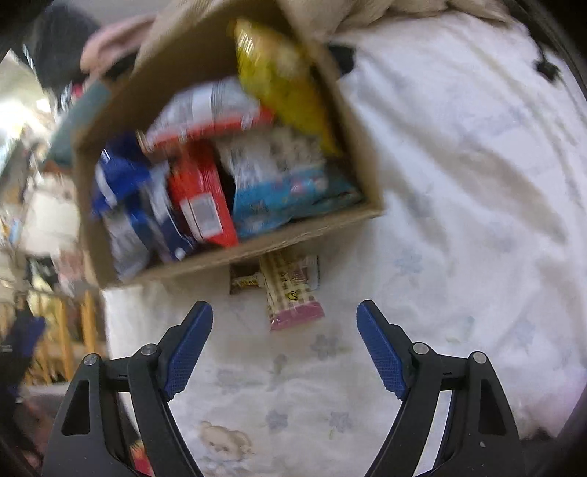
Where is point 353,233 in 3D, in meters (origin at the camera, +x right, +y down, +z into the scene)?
(0.057, -0.009, 0.181)

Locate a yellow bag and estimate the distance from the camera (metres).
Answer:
(286, 88), 0.103 metres

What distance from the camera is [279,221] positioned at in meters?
0.183

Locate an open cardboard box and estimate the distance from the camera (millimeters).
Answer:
[301, 239], 115 millimeters

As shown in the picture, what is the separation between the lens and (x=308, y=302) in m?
0.150

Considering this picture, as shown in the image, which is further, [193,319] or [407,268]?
[407,268]

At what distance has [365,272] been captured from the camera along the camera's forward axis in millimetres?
170

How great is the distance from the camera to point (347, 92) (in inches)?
8.31

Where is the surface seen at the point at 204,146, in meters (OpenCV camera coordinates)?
(-0.068, -0.083, 0.172)

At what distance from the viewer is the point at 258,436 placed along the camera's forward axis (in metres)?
0.165

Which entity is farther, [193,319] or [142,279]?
[142,279]

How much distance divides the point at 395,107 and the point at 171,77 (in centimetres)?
22.5

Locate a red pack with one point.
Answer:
(204, 202)

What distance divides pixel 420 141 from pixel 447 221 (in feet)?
0.258

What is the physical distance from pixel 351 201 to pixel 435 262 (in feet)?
0.278

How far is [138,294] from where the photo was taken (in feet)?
0.911

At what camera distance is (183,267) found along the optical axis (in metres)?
0.148

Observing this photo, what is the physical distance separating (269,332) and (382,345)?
129 mm

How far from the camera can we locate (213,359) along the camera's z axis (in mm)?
207
